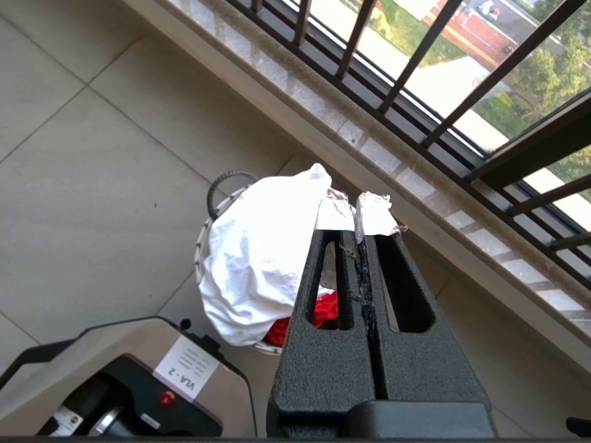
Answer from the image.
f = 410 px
Query: Find a white garment. Give the pixel, then the depth in cm.
Result: (265, 251), 72 centimetres
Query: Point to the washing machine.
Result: I can't tell, because I don't see any washing machine.
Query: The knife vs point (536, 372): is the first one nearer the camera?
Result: I can't tell, because I don't see any knife.
